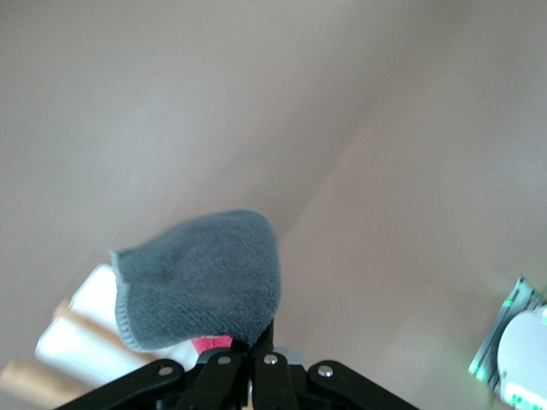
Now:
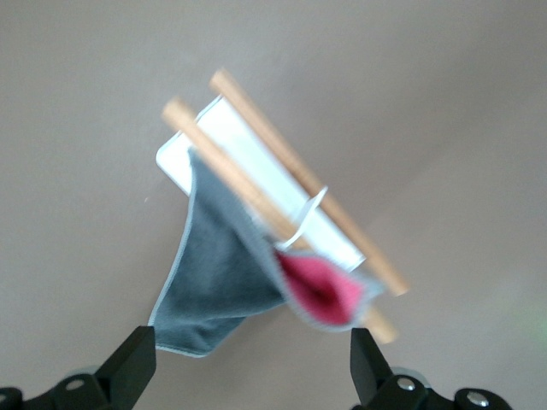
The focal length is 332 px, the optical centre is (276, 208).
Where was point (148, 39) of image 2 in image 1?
[12, 244]
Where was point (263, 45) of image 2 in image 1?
[125, 219]
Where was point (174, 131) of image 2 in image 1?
[54, 316]
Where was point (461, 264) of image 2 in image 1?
[350, 349]
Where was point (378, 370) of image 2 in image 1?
on the gripper
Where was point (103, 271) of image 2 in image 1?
out of view
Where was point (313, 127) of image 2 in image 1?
hidden
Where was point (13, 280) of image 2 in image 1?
out of view
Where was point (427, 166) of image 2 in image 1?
[300, 277]
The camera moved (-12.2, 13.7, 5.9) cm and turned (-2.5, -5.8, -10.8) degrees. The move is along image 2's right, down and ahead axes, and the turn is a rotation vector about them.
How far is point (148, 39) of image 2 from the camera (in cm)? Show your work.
Same point in image 1: (12, 244)
Lens distortion: small
Corrected for the turn = (12, 244) rotated by (2.5, 5.8, 10.8) degrees = (62, 184)
Disparity in y = 184 - 39 = 145 px
Pixels from centre = 184 - 208 = -24 px
Depth = (focal length · move down - pixels from centre · move ahead) / disparity = (332 · 13.7 - (-24) · 5.9) / 145 = (4548.4 - (-141.6)) / 145 = 4690 / 145 = 32.3 cm
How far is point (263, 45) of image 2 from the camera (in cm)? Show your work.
Same point in image 1: (125, 219)
Lens distortion: small
Corrected for the turn = (125, 219) rotated by (2.5, 5.8, 10.8) degrees = (165, 180)
Disparity in y = 180 - 45 = 135 px
Pixels from centre = 180 - 208 = -28 px
Depth = (focal length · move down - pixels from centre · move ahead) / disparity = (332 · 13.7 - (-28) · 5.9) / 135 = (4548.4 - (-165.2)) / 135 = 4713.6 / 135 = 34.9 cm
